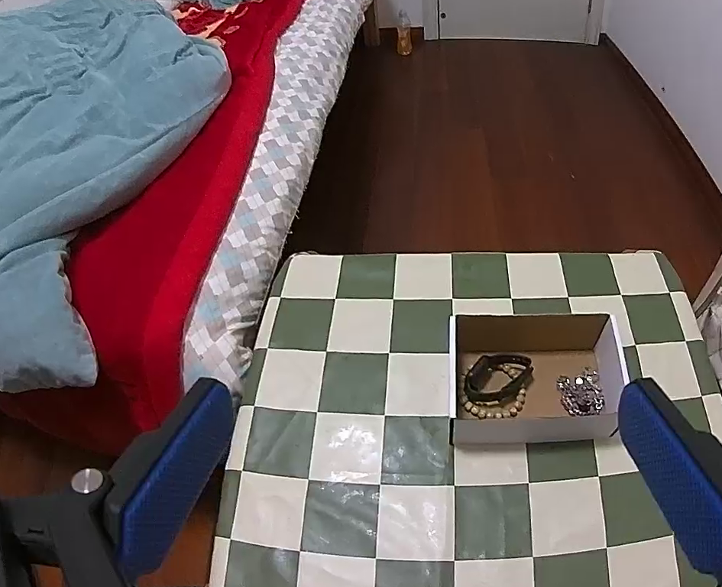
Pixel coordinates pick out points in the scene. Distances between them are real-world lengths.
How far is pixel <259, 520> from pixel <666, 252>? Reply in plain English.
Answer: Somewhere around 49.3 in.
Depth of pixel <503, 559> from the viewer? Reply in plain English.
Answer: 15.5 in or so.
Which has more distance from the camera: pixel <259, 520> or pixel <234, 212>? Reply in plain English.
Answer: That's pixel <234, 212>.
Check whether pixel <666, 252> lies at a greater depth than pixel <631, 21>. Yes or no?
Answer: no
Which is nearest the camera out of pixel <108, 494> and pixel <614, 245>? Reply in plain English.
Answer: That would be pixel <108, 494>.
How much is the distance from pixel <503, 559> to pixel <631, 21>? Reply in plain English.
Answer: Roughly 86.5 in.
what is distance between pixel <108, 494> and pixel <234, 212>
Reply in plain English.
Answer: Somewhere around 27.3 in.
